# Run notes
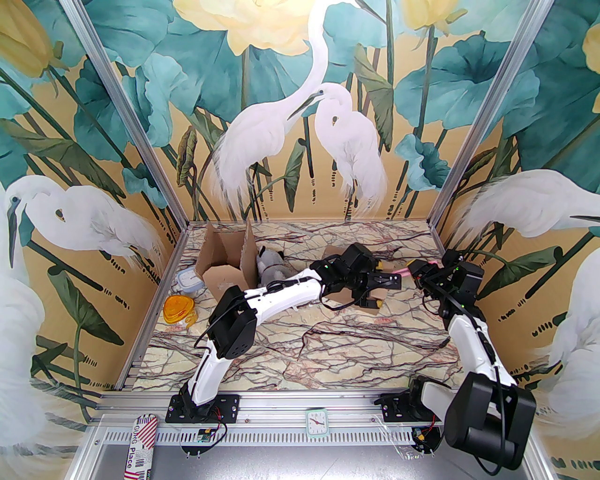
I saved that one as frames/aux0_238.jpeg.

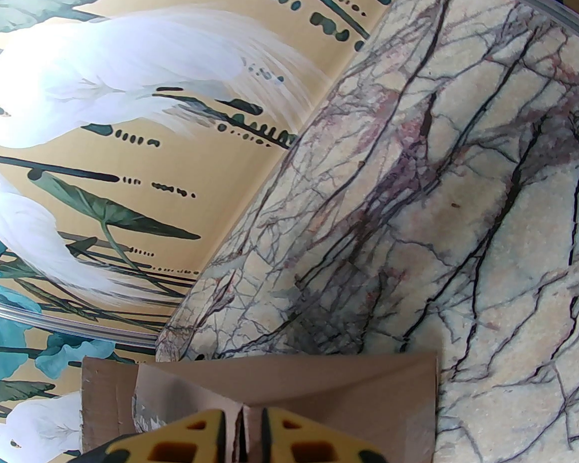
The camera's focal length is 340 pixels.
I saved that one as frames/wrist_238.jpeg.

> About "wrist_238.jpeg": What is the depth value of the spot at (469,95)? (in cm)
25.1 cm
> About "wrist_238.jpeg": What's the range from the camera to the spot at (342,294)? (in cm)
34.8 cm
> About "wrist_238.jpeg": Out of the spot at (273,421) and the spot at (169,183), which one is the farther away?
the spot at (169,183)
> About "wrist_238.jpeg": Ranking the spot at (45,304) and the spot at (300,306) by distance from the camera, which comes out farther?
the spot at (45,304)
